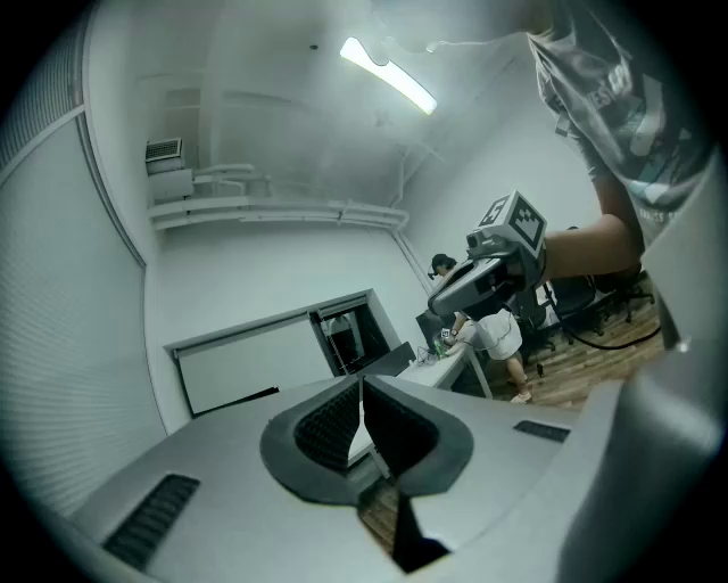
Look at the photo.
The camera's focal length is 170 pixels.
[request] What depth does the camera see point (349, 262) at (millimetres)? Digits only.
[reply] 2221
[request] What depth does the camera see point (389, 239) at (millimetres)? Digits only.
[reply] 2985
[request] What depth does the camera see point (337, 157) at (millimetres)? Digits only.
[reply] 2008
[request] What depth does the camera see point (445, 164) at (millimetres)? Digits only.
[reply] 2252
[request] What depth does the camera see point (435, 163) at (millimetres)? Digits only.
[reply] 2368
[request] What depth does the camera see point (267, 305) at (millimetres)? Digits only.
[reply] 1456
